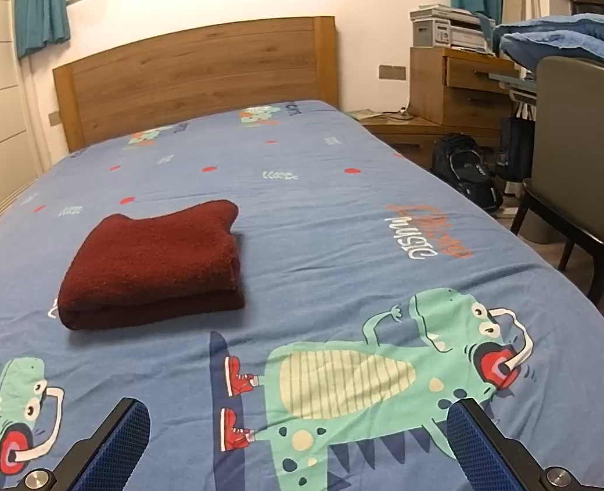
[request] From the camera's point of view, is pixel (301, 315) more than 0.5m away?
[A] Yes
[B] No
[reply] [B]
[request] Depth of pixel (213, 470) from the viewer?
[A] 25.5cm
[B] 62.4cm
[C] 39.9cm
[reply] [A]
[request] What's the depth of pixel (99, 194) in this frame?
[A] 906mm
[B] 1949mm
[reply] [A]
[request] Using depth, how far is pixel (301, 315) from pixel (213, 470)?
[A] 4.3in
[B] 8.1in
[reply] [B]
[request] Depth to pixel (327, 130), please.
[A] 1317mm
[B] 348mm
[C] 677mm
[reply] [A]
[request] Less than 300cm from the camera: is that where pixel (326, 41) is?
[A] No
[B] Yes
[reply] [B]
